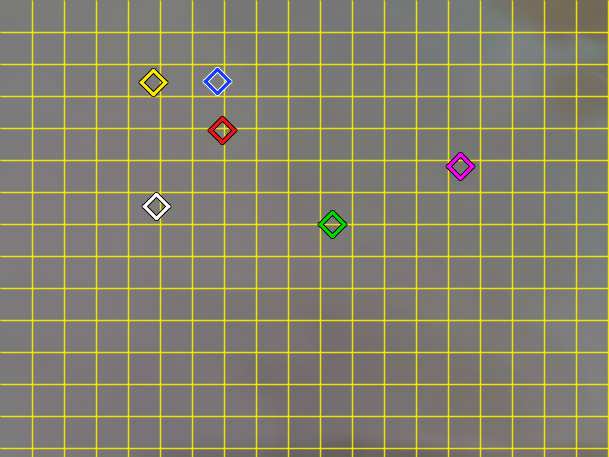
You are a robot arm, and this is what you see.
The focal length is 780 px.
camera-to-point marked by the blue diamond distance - 29.3 centimetres.
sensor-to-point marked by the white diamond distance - 28.1 centimetres.
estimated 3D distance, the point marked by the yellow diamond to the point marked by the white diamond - 4.9 centimetres.
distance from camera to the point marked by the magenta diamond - 28.7 centimetres.
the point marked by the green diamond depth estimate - 28.4 centimetres.
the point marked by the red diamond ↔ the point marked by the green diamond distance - 5.3 centimetres.
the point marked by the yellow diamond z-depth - 29.5 centimetres.
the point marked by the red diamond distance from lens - 28.7 centimetres.
